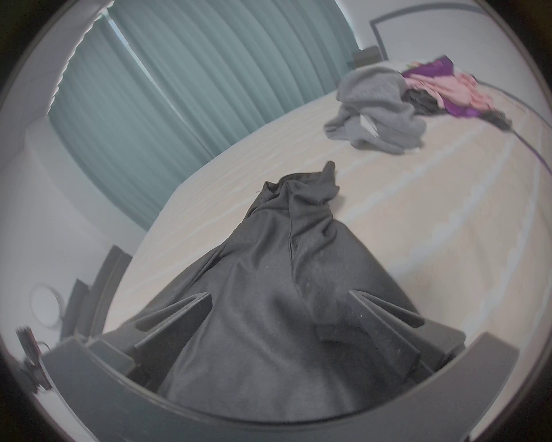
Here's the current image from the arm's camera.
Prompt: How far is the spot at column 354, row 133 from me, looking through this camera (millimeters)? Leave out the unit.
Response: 216

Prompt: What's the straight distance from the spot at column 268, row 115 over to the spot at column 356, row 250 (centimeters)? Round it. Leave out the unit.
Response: 140

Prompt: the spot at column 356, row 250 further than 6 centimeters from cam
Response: yes

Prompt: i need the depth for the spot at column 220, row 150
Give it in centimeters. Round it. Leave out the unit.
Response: 131

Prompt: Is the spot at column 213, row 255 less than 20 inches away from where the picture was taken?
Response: yes

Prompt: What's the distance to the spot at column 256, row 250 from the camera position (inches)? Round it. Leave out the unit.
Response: 7

